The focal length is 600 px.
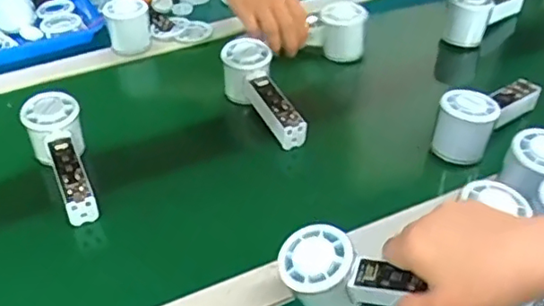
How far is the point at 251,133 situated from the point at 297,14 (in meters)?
0.165

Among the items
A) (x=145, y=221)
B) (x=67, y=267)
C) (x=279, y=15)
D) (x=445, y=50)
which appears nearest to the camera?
(x=67, y=267)

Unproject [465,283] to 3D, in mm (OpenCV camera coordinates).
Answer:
(120, 81, 374)

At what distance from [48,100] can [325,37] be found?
35.9 centimetres

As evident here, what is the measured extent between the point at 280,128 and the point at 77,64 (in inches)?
12.17

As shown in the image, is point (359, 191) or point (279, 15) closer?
point (279, 15)

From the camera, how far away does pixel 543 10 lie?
135.6 centimetres

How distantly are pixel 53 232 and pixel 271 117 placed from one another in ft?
0.846

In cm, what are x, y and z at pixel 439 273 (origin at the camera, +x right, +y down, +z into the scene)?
(10.7, 7.7, 38.4)

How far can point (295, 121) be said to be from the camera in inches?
25.13

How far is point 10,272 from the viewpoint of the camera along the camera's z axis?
0.547 m

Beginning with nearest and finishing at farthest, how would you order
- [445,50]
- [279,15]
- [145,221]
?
1. [145,221]
2. [279,15]
3. [445,50]

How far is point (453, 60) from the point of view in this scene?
0.847m

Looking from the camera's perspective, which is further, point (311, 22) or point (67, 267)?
point (311, 22)

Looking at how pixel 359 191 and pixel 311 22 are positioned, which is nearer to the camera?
pixel 311 22

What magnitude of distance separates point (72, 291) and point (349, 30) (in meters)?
0.456

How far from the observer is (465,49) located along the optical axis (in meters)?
0.833

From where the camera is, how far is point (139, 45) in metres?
0.808

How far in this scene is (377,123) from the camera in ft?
2.856

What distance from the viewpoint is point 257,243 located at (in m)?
0.651

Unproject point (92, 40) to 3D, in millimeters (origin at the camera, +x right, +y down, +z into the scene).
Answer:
(-243, -151, 805)

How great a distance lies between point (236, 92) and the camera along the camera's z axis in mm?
702

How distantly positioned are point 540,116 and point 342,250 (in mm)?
772
